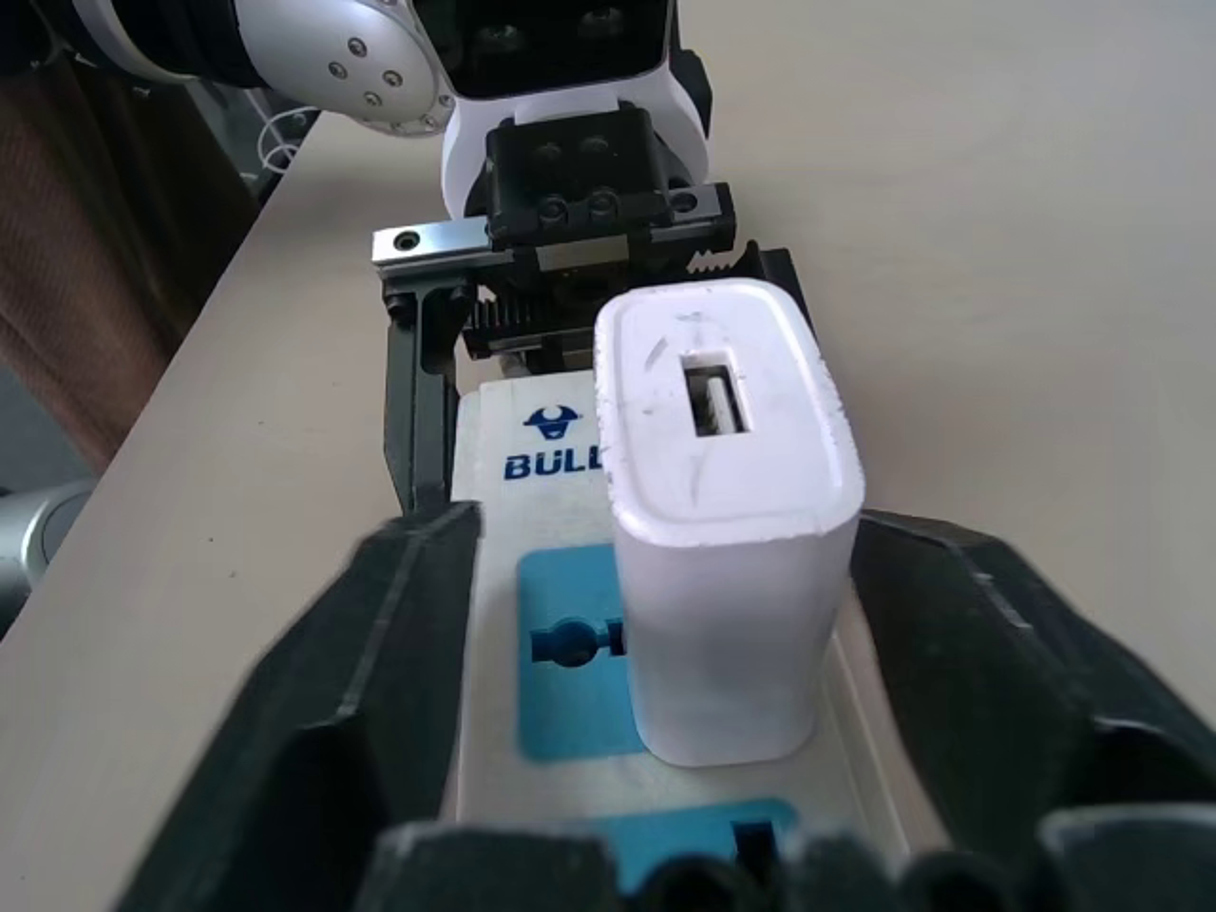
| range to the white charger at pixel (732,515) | 77 millimeters. |
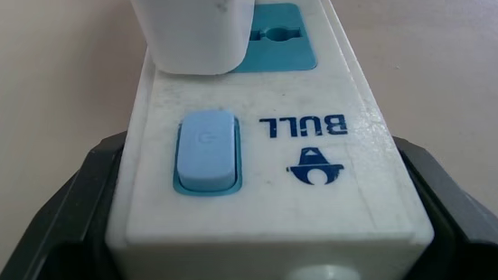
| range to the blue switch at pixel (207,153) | 69 millimeters. |
